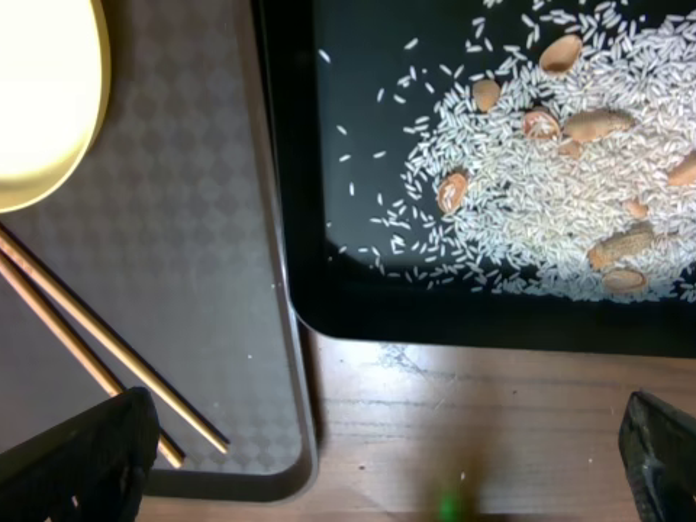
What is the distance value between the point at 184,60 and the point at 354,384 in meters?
0.206

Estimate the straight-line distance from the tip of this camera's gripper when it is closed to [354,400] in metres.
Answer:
0.217

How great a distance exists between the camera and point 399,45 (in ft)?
0.700

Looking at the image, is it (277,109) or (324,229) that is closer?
(277,109)

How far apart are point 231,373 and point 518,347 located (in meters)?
0.182

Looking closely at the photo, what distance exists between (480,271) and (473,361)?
0.061m

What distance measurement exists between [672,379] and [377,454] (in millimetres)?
189

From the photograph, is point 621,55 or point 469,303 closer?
point 621,55

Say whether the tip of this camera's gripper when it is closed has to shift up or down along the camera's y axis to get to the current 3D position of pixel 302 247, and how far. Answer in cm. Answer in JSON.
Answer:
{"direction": "up", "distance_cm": 4.1}

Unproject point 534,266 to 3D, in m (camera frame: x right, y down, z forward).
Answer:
(0.098, 0.003, 0.241)

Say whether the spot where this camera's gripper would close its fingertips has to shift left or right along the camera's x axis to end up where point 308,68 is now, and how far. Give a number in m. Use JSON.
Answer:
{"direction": "left", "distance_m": 0.025}

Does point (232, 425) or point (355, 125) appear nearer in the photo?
point (355, 125)

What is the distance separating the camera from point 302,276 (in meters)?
0.245

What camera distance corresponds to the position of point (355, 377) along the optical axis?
0.297m

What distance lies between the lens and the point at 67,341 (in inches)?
12.48

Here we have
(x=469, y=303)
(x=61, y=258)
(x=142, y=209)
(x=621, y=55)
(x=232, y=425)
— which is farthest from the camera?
(x=232, y=425)

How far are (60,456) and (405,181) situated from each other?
191mm

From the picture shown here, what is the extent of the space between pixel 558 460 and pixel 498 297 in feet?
0.424

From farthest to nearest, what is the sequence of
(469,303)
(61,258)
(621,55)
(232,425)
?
1. (232,425)
2. (61,258)
3. (469,303)
4. (621,55)

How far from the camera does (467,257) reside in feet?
0.810

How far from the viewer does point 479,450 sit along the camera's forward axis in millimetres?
303

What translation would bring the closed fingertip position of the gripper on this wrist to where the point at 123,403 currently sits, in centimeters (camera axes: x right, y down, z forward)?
(-4.9, -0.7, -0.3)

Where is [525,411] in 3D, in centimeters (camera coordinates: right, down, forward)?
(11.0, 9.3, 28.4)

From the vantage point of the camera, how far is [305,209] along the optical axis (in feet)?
0.788

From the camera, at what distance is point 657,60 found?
193 mm

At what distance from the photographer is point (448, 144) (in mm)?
226

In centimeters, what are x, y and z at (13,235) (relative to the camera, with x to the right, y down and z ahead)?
(-20.1, -1.5, 29.7)
